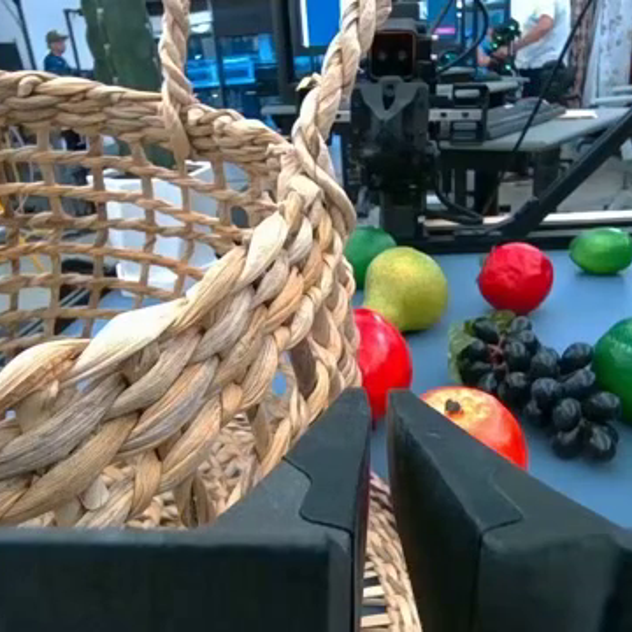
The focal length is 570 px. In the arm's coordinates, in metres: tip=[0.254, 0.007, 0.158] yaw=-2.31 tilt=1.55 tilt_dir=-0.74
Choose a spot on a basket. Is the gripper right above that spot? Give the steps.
Basket: at (227, 369)
Going straight down, the gripper lands: below the picture
Offset right in the picture ≈ -0.031 m
Offset up in the picture ≈ 0.026 m
Picture right, in the arm's axes = (cos(yaw), sin(yaw)) = (cos(-2.31), sin(-2.31)) = (-0.674, -0.739)
Picture up, in the arm's axes = (-sin(yaw), cos(yaw)) = (0.739, -0.674)
Move = offset right × picture right + offset up × picture up = -0.031 × (-0.674, -0.739) + 0.026 × (0.739, -0.674) = (0.040, 0.005) m
Target = tip + move = (0.254, 0.007) + (0.040, 0.005) = (0.294, 0.012) m
Length of the move = √(0.040² + 0.005²) = 0.040 m
Lined up (within 0.02 m)? 0.040 ≥ 0.02, so no
